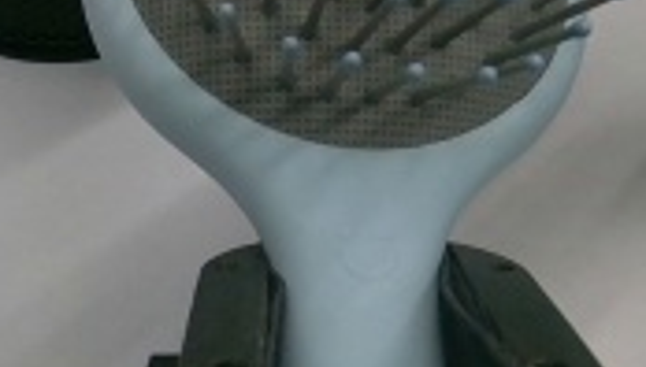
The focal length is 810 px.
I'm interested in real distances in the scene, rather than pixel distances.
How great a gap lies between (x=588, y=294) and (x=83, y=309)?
4.77 inches

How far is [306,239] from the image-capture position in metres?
0.087

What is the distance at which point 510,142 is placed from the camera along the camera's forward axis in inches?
3.76

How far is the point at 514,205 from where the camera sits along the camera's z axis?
219 millimetres

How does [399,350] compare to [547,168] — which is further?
[547,168]

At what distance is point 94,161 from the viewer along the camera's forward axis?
0.682ft

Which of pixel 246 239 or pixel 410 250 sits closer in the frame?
pixel 410 250

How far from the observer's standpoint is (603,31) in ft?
0.943

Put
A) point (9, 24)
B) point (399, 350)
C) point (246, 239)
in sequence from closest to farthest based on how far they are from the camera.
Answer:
point (399, 350) < point (246, 239) < point (9, 24)

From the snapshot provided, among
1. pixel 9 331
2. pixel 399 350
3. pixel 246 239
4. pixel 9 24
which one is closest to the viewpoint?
pixel 399 350

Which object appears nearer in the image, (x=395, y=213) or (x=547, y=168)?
(x=395, y=213)

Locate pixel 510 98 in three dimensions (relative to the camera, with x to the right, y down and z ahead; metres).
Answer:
(0.021, -0.010, 0.096)

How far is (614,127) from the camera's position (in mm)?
250

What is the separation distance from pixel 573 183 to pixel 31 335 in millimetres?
149

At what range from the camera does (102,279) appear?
18.1cm

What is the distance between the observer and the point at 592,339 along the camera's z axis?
19.0 cm

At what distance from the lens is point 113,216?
0.195 meters

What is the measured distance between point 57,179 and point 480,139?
13.8cm

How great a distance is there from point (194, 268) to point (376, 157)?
108 millimetres

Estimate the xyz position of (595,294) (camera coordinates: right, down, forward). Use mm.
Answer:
(67, 28, 200)

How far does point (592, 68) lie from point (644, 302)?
9.6 centimetres

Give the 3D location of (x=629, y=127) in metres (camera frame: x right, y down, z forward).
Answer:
(0.092, -0.016, 0.251)
